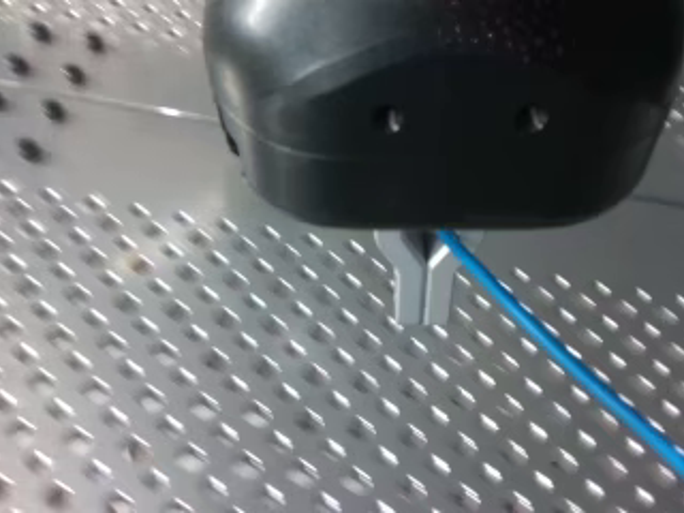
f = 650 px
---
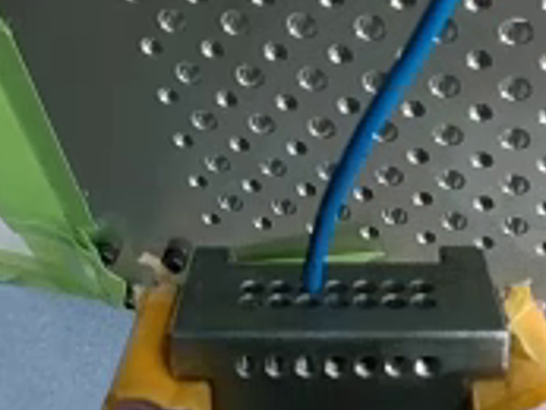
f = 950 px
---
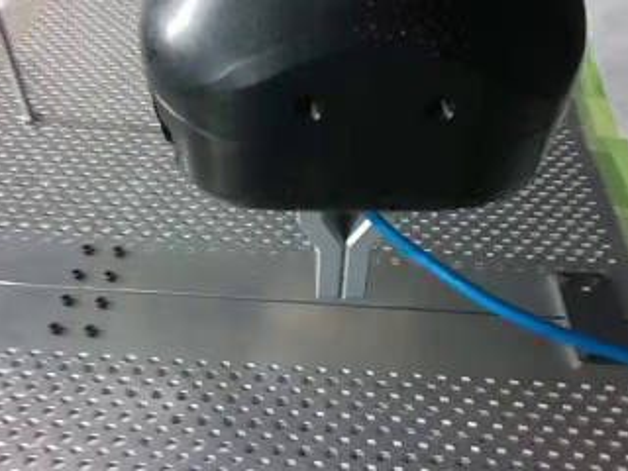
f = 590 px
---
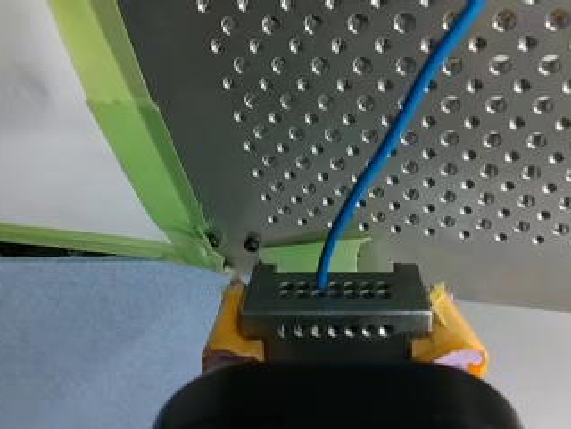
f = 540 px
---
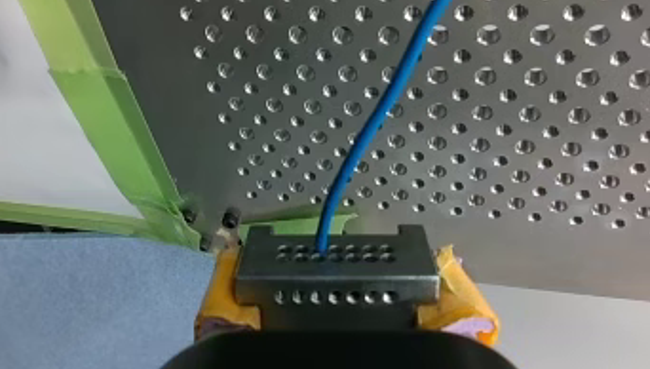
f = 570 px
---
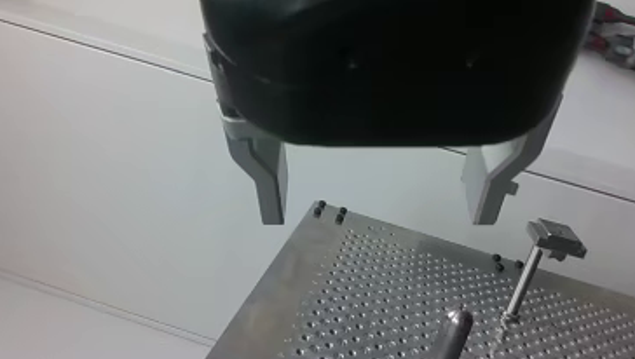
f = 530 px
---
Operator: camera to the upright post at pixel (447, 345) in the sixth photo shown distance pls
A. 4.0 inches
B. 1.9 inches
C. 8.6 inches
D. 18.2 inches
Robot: C. 8.6 inches
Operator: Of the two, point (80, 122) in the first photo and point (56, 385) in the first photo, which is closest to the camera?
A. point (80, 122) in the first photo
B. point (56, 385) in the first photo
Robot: B. point (56, 385) in the first photo
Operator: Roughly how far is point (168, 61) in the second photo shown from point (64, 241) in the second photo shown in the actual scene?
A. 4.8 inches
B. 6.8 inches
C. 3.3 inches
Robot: A. 4.8 inches
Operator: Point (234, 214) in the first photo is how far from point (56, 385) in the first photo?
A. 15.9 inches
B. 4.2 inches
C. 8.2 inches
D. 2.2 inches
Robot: B. 4.2 inches
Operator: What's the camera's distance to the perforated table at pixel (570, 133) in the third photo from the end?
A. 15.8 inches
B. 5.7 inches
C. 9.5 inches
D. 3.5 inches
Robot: C. 9.5 inches
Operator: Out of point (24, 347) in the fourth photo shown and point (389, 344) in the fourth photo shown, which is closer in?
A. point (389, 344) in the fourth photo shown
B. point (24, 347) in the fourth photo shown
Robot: A. point (389, 344) in the fourth photo shown
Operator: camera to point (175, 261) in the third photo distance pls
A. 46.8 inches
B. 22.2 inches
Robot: B. 22.2 inches
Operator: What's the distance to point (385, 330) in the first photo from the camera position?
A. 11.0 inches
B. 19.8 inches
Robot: A. 11.0 inches
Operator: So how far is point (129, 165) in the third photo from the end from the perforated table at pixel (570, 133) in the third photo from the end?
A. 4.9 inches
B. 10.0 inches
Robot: B. 10.0 inches
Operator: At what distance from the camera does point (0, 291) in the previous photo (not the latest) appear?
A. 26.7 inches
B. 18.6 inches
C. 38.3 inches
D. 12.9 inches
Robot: B. 18.6 inches
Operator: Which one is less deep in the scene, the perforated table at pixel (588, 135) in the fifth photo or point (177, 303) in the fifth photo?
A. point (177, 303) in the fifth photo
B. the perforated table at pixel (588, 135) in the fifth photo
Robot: B. the perforated table at pixel (588, 135) in the fifth photo
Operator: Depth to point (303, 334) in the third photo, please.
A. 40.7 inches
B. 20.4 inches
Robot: B. 20.4 inches
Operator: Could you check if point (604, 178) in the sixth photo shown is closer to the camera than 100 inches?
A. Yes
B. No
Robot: A. Yes
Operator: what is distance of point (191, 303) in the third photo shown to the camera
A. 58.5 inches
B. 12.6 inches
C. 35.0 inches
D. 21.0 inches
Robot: D. 21.0 inches
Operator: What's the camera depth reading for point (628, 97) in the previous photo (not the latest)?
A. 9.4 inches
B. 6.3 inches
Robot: A. 9.4 inches
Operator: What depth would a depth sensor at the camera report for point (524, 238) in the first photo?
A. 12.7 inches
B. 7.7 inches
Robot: A. 12.7 inches
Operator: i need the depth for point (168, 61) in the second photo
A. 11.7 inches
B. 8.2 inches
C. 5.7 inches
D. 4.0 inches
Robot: A. 11.7 inches
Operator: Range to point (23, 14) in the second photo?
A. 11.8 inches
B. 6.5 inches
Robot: A. 11.8 inches
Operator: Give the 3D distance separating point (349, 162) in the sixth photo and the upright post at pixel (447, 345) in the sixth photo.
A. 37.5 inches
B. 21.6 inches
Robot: A. 37.5 inches
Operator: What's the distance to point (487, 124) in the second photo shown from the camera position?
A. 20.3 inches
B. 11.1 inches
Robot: B. 11.1 inches
